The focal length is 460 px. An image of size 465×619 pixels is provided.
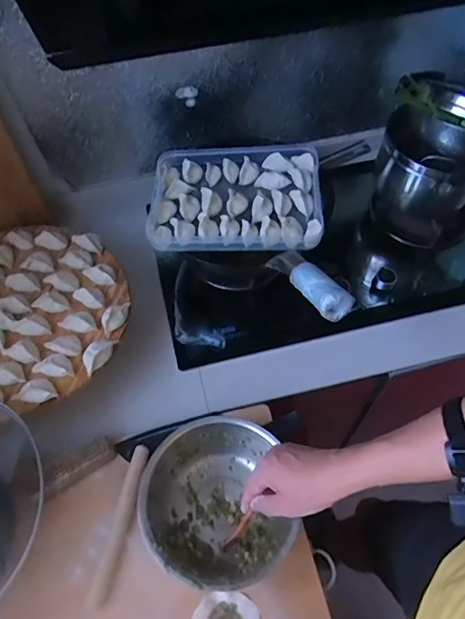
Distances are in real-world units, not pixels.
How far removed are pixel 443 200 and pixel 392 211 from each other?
0.10m

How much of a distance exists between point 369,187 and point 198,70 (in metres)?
0.48

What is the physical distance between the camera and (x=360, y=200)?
44.12 inches

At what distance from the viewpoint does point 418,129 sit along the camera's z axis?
80.9 cm

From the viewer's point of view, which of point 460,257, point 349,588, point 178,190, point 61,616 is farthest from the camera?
point 349,588

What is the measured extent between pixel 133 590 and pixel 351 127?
103.1 centimetres

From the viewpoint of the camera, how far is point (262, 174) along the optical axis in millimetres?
829

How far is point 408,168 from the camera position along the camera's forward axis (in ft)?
2.77

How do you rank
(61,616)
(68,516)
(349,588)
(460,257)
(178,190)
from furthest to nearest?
(349,588), (460,257), (178,190), (68,516), (61,616)

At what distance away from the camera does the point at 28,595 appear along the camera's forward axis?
2.058ft

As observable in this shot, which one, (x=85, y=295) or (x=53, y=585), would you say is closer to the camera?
(x=53, y=585)

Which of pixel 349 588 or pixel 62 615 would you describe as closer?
pixel 62 615

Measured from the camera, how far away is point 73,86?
853 millimetres

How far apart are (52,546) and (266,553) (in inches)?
12.10

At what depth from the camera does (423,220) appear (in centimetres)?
91.5

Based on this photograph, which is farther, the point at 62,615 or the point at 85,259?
the point at 85,259

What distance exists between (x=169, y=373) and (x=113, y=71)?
563 mm

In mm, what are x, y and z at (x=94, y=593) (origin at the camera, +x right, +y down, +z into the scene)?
(-191, 393, 635)

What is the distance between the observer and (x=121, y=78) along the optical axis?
0.85m

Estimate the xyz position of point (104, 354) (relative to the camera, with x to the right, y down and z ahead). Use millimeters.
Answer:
(-199, 69, 715)

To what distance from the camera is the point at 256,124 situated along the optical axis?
3.298 ft

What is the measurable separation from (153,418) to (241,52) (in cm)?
70.6

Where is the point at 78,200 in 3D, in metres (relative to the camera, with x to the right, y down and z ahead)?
(-0.347, -0.245, 1.035)
